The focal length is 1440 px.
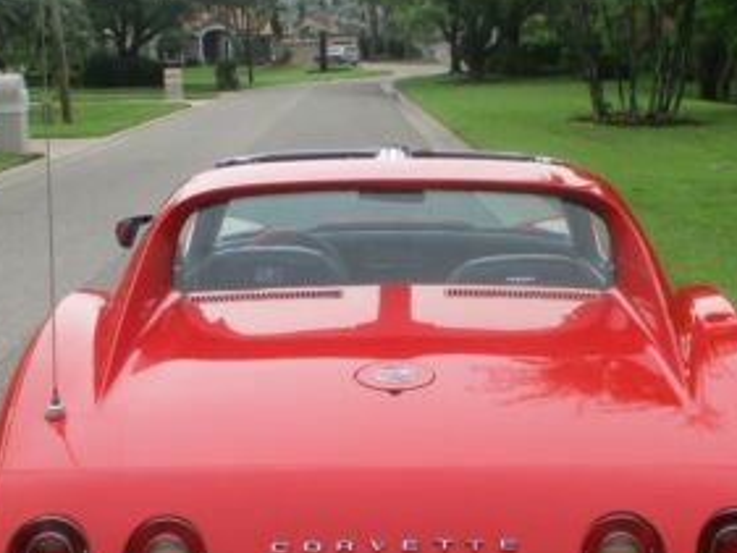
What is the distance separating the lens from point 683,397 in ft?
9.84

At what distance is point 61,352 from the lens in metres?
3.42

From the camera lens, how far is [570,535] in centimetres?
259

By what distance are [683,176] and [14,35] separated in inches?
1360

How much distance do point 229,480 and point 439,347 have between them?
0.74 m

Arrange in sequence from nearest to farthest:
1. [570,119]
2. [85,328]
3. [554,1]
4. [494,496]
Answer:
[494,496]
[85,328]
[570,119]
[554,1]

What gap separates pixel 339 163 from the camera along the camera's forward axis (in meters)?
4.26

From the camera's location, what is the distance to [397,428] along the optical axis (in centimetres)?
280

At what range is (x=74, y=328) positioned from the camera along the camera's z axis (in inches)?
144

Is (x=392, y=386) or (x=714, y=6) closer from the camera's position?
(x=392, y=386)

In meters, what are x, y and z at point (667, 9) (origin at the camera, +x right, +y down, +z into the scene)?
(6.74, -6.00, 32.59)

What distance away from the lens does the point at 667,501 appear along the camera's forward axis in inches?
104

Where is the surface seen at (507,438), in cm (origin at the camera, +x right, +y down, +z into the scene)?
(27, 32, 276)

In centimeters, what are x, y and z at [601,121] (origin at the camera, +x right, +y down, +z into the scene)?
(500, -330, 3087)

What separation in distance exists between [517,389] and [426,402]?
8.4 inches

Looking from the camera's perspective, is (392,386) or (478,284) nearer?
(392,386)

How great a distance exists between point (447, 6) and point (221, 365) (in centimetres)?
7363

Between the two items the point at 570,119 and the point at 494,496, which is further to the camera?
the point at 570,119

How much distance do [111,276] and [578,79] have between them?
59.3 meters

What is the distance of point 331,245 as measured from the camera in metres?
4.16

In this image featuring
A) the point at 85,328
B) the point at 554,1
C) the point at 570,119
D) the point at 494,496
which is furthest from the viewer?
the point at 554,1

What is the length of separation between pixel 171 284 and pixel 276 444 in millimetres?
1308

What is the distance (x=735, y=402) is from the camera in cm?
298
